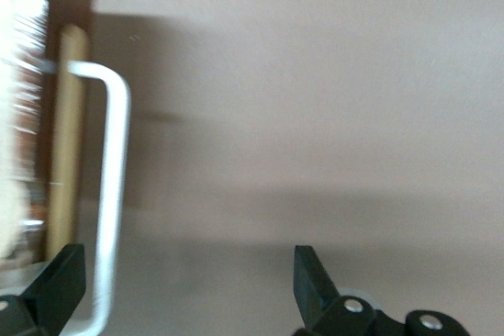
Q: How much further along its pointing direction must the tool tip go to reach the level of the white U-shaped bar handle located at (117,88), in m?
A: 0.058 metres
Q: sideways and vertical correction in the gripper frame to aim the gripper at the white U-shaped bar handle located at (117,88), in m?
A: 0.048 metres left, 0.076 metres up
